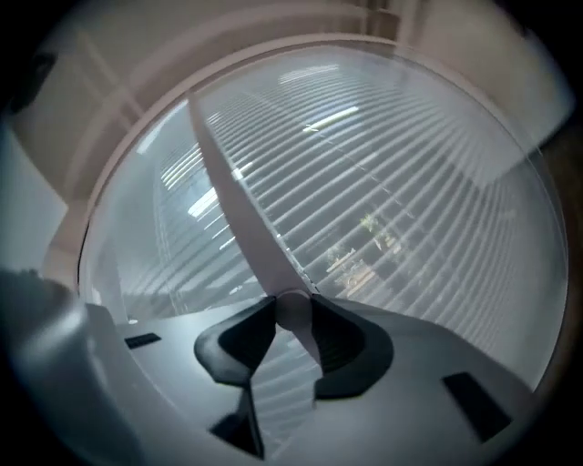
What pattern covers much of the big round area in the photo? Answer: Parallel light and dark stripes
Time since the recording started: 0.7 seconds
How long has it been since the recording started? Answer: 0.7 seconds
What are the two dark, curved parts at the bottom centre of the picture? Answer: They are the fingertips of a gripper.
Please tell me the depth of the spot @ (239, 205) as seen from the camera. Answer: Roughly 13.9 cm.
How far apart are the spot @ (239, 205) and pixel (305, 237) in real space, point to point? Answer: Close to 7.8 cm.
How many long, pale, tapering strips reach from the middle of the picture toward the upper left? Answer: There is one long pale strip.
